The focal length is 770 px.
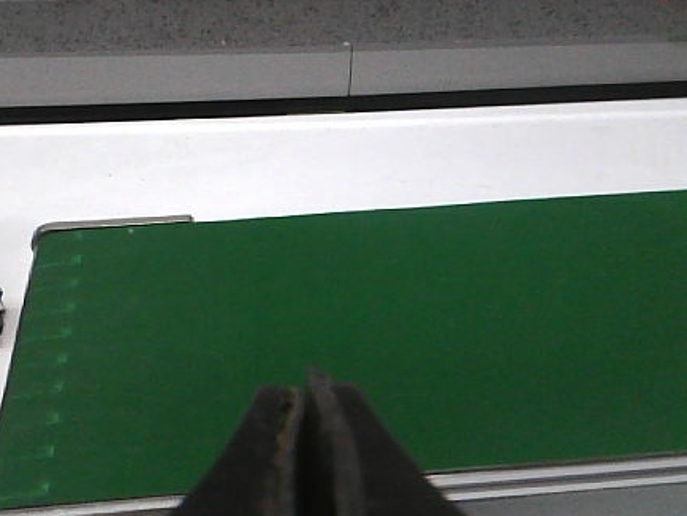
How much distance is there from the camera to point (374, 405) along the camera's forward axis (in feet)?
1.038

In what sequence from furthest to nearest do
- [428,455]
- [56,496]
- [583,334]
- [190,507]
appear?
[583,334], [428,455], [56,496], [190,507]

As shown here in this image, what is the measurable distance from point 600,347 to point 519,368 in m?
0.038

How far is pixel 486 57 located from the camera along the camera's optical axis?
567 millimetres

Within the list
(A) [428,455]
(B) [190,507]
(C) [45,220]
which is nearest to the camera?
(B) [190,507]

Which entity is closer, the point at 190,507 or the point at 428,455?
the point at 190,507

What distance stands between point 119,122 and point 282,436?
50.4cm

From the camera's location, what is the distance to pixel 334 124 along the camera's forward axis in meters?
0.569

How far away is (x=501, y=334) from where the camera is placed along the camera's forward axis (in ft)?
1.133

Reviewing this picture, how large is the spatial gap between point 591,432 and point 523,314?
6.3cm

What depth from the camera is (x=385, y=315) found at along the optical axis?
0.350 metres

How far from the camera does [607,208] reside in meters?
0.407

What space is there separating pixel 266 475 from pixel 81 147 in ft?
1.616

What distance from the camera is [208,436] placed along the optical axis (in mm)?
302

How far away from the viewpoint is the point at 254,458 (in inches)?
3.65

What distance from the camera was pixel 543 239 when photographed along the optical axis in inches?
15.29

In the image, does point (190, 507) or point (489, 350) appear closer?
point (190, 507)

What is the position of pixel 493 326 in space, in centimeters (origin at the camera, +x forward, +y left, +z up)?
(34.8, -6.6, -3.0)

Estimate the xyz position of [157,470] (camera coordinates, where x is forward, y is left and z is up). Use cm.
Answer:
(29.1, 7.0, -8.0)

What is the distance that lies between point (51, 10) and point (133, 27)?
5.3 centimetres

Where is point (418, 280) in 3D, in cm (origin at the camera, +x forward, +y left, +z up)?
(36.7, -3.5, -1.1)

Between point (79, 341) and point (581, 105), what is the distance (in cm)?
42.0

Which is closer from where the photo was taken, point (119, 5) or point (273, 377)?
point (273, 377)
